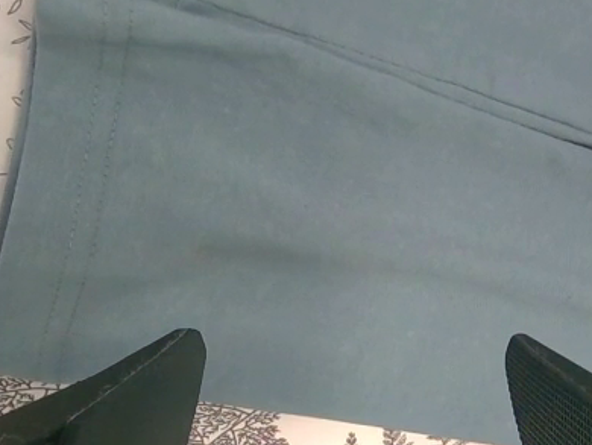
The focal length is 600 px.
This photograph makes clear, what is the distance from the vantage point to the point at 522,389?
125 mm

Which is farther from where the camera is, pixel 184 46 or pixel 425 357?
pixel 425 357

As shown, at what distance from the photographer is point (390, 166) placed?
211 mm

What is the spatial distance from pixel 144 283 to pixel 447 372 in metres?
0.12

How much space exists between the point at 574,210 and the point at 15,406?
0.710 ft

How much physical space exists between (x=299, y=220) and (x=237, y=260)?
1.00 inches

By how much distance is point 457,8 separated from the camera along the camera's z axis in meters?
0.20

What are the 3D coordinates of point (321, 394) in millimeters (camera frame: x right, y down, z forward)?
(9, 65, 222)

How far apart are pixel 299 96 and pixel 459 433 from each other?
151 mm

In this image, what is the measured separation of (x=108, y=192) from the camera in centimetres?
19.4

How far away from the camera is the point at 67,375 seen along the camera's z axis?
20.1 centimetres

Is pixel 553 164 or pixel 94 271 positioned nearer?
pixel 94 271

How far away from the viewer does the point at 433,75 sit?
0.21 m

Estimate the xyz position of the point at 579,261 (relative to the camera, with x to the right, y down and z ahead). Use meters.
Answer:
(0.117, 0.016, 0.236)

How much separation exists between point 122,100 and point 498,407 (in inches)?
7.38

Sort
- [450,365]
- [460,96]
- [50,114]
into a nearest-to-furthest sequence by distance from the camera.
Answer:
[50,114]
[460,96]
[450,365]

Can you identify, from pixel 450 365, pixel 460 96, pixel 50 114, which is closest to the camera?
pixel 50 114

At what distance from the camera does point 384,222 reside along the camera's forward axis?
0.706ft

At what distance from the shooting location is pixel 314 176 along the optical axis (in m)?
0.21

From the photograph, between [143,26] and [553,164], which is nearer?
[143,26]

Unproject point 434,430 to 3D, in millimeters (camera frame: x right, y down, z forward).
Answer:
(57, 86, 237)

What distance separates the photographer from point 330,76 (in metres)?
0.20
